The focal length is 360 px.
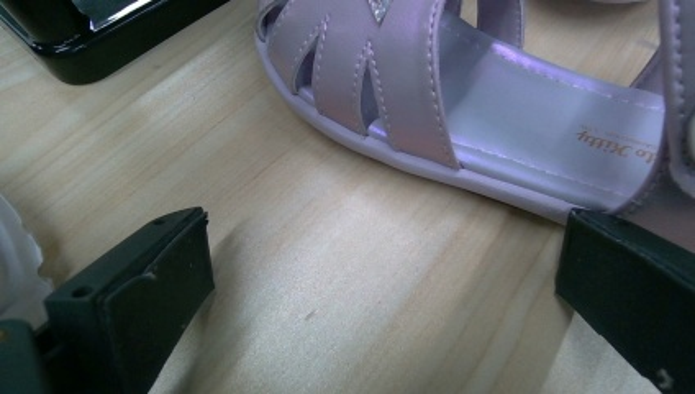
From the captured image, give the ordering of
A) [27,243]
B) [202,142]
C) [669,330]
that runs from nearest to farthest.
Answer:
[669,330] → [27,243] → [202,142]

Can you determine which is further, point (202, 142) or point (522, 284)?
point (202, 142)

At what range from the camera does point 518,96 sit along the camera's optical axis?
108mm

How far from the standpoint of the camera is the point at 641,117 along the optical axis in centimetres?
10.2

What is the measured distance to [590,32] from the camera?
14.2 cm

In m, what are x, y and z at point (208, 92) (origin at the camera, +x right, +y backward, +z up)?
(-0.050, -0.127, 0.037)

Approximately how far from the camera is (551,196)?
3.65 inches

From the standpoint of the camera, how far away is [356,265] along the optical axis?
100mm

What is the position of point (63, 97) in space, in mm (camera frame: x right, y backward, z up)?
(-101, -125, 35)

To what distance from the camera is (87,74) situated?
0.409 feet

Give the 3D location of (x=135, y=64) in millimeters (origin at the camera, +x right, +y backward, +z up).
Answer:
(-80, -132, 50)

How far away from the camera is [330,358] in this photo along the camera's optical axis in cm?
8.9

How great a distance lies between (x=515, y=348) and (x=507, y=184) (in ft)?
0.139

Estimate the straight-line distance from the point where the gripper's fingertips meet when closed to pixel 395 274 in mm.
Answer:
21

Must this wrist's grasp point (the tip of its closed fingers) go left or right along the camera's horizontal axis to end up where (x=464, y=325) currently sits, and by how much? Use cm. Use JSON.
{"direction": "right", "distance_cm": 2.1}

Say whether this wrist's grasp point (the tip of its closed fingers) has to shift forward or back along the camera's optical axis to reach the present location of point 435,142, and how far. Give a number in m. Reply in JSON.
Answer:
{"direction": "back", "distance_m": 0.022}

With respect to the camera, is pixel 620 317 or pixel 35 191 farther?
pixel 35 191

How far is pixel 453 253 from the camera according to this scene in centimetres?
10.1

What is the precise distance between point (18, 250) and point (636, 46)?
213mm

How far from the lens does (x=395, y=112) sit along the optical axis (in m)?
0.090

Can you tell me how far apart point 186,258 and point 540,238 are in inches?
3.72

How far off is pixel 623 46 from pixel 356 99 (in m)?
0.121

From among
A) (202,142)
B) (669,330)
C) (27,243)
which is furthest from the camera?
(202,142)

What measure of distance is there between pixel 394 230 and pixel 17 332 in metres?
0.081

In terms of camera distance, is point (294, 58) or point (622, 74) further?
point (622, 74)

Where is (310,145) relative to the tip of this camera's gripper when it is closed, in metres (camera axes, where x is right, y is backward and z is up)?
(-0.022, -0.004, 0.025)

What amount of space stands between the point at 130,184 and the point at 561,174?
4.97 inches
